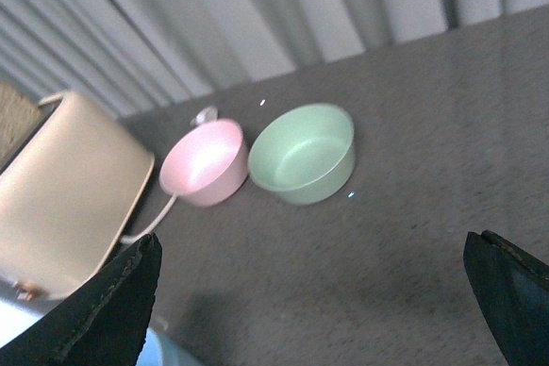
### Distance and direction, both horizontal and vertical, from the gripper's aim to the cups at (172, 362) (centimetres)? Format: JSON Positive means right and up.
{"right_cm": -7, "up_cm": -17}

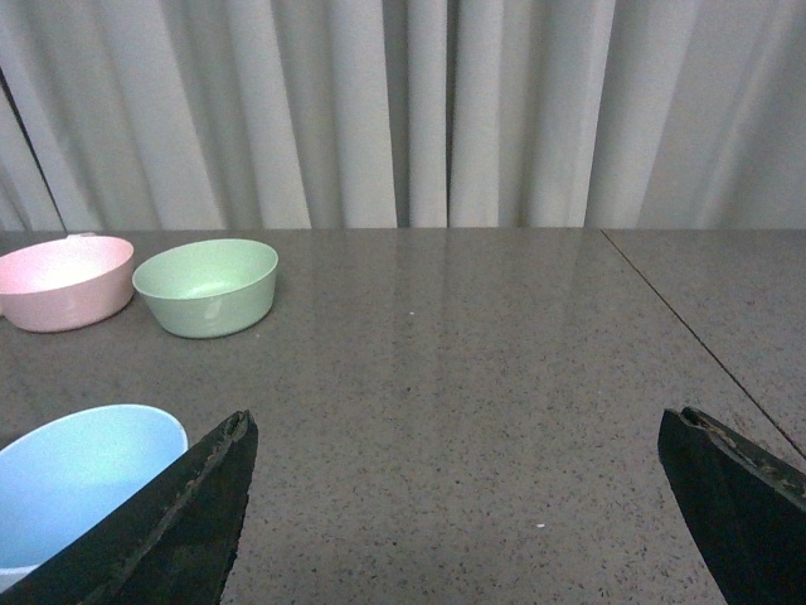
### Distance and direction, both horizontal and vertical, from the gripper's aim to the blue cup at (74, 477) (centimetres)? Format: JSON Count right and up as positive.
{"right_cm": -15, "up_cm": -10}

